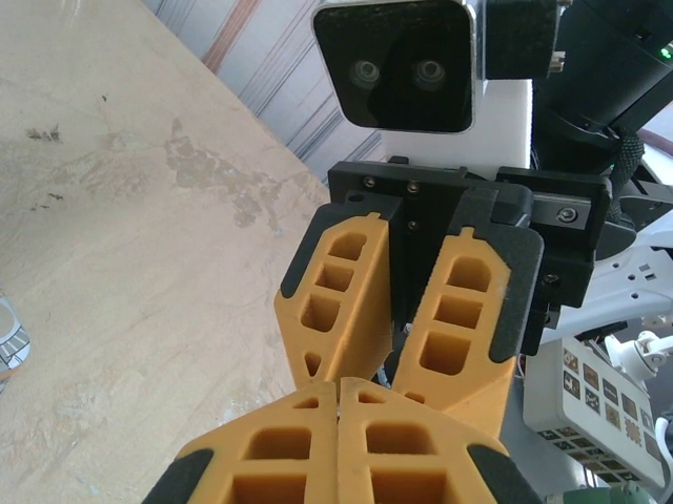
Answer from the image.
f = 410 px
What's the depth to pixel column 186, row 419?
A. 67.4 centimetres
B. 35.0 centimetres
B
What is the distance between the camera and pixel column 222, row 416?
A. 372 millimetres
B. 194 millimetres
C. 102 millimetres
A
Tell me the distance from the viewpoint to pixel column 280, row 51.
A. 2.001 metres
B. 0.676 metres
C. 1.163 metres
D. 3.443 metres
B
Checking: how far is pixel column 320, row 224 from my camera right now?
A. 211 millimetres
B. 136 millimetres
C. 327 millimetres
B
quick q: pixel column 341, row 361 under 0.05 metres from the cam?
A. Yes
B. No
B
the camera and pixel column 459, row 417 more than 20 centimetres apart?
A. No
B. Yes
A
